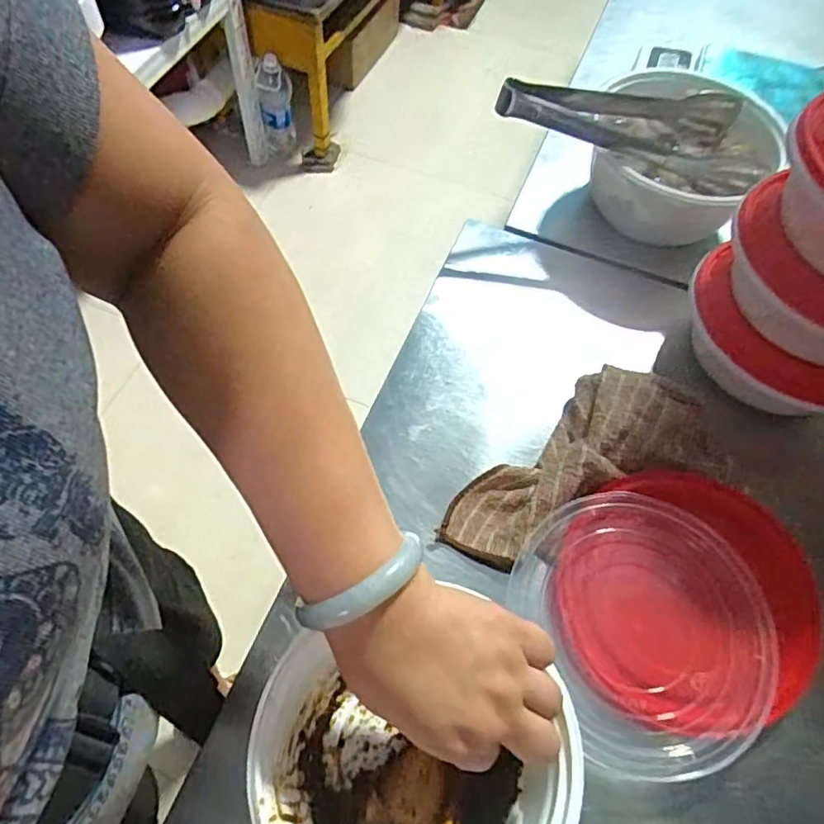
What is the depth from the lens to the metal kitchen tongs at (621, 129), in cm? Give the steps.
Edge pixels: (493, 107), (734, 123)
Actual size across the view: about 20.5 cm
Apparent size = sqrt((734 - 493)^2 + (123 - 107)^2) = 242 px
Focal length: about 600 px
Distance from the camera = focal length * actual size / apparent size = 600 * 20.5 / 242 = 50.8 cm
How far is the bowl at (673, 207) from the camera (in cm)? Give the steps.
Edge pixels: (590, 161), (786, 161)
Actual size across the view: about 18.0 cm
Apparent size = 786 - 590 = 196 px
Distance from the camera = focal length * actual size / apparent size = 600 * 18.0 / 196 = 55.1 cm
